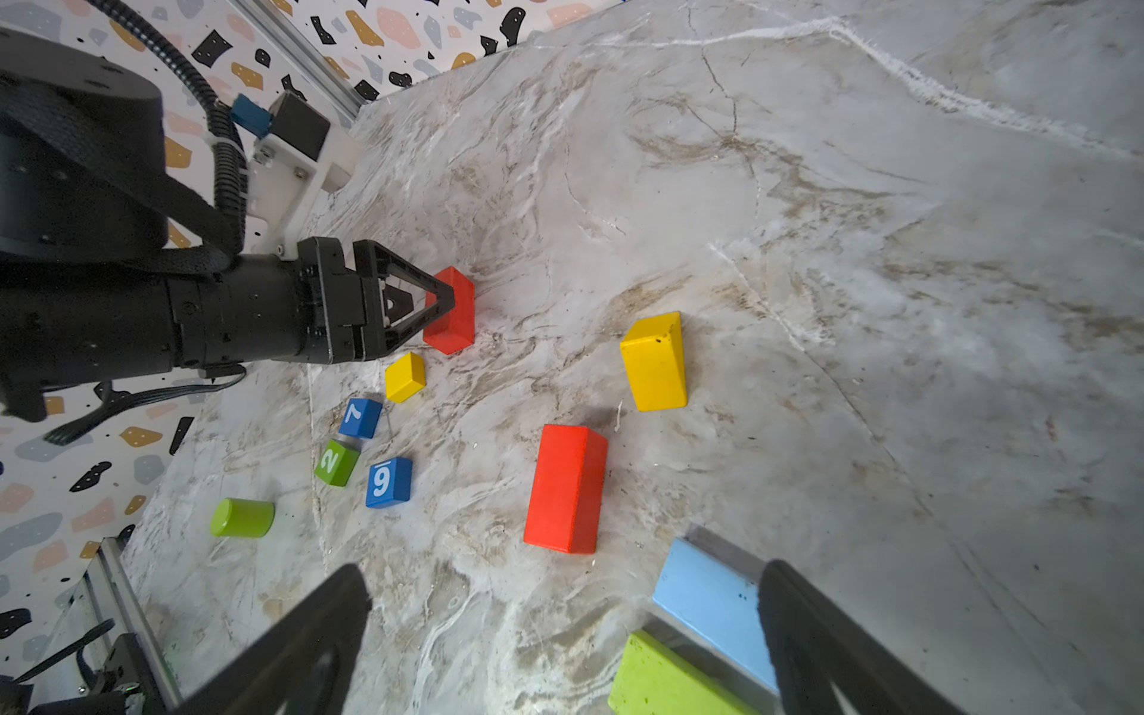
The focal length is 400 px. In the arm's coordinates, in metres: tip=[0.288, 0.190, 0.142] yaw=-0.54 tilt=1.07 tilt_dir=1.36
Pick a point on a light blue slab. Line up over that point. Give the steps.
Light blue slab: at (709, 597)
Spot straight below the gripper: (687, 588)
Error right in the picture ~ 0.010 m
Error up in the picture ~ -0.002 m
Picture right, in the arm's axes = (cos(yaw), sin(yaw)) = (cos(-0.54), sin(-0.54)) = (0.858, -0.514)
Picture up, in the arm's axes = (-sin(yaw), cos(yaw)) = (0.514, 0.858)
Move = error right * picture right + error up * picture up = 0.010 * (0.858, -0.514) + (-0.002) * (0.514, 0.858) = (0.008, -0.007) m
Target = tip + move = (0.288, 0.190) + (0.008, -0.007) = (0.296, 0.183) m
Length of the move = sqrt(0.008**2 + (-0.007)**2) = 0.011 m
Lined up before moving (within 0.02 m)? 0.011 < 0.02, so yes
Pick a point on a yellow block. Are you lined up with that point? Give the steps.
Yellow block: at (653, 341)
Spot straight below the gripper: (687, 588)
Error right in the picture ~ 0.005 m (as if seen from straight overhead; perspective puts the point's pixel left of the landing spot)
Error up in the picture ~ 0.111 m
Picture right, in the arm's axes = (cos(yaw), sin(yaw)) = (cos(-0.54), sin(-0.54)) = (0.858, -0.514)
Picture up, in the arm's axes = (-sin(yaw), cos(yaw)) = (0.514, 0.858)
Move = error right * picture right + error up * picture up = 0.005 * (0.858, -0.514) + 0.111 * (0.514, 0.858) = (0.061, 0.093) m
Target = tip + move = (0.288, 0.190) + (0.061, 0.093) = (0.349, 0.283) m
Length of the move = sqrt(0.061**2 + 0.093**2) = 0.111 m
Lined up (within 0.02 m)? 0.111 >= 0.02, so no
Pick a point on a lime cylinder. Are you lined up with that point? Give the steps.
Lime cylinder: at (244, 517)
Spot straight below the gripper: (687, 588)
Error right in the picture ~ -0.381 m
Error up in the picture ~ 0.056 m
Picture right, in the arm's axes = (cos(yaw), sin(yaw)) = (cos(-0.54), sin(-0.54)) = (0.858, -0.514)
Picture up, in the arm's axes = (-sin(yaw), cos(yaw)) = (0.514, 0.858)
Move = error right * picture right + error up * picture up = -0.381 * (0.858, -0.514) + 0.056 * (0.514, 0.858) = (-0.298, 0.244) m
Target = tip + move = (0.288, 0.190) + (-0.298, 0.244) = (-0.010, 0.434) m
Length of the move = sqrt((-0.298)**2 + 0.244**2) = 0.385 m
Lined up (within 0.02 m)? 0.385 >= 0.02, so no
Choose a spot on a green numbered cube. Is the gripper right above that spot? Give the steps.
Green numbered cube: at (339, 457)
Spot straight below the gripper: (687, 588)
Error right in the picture ~ -0.275 m
Error up in the picture ~ 0.094 m
Picture right, in the arm's axes = (cos(yaw), sin(yaw)) = (cos(-0.54), sin(-0.54)) = (0.858, -0.514)
Picture up, in the arm's axes = (-sin(yaw), cos(yaw)) = (0.514, 0.858)
Move = error right * picture right + error up * picture up = -0.275 * (0.858, -0.514) + 0.094 * (0.514, 0.858) = (-0.188, 0.222) m
Target = tip + move = (0.288, 0.190) + (-0.188, 0.222) = (0.100, 0.412) m
Length of the move = sqrt((-0.188)**2 + 0.222**2) = 0.291 m
Lined up (within 0.02 m)? 0.291 >= 0.02, so no
